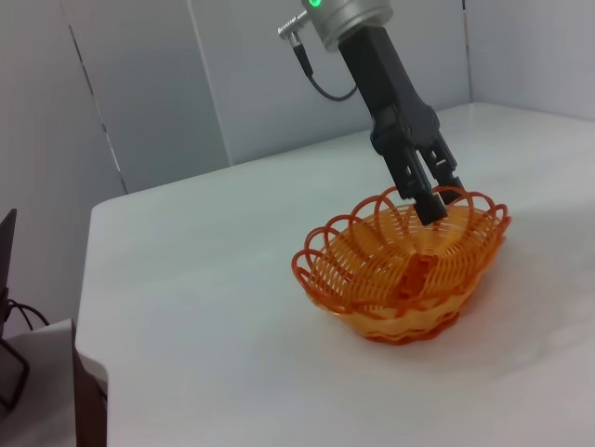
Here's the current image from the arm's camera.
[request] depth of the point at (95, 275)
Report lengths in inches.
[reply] 21.1 inches
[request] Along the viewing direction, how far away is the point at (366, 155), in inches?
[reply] 29.1 inches
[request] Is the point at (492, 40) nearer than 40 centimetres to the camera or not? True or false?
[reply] False
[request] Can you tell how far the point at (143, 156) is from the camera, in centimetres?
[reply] 110.6 centimetres
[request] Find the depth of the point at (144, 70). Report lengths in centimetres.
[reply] 105.3 centimetres
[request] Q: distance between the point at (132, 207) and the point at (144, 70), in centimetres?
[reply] 42.6 centimetres
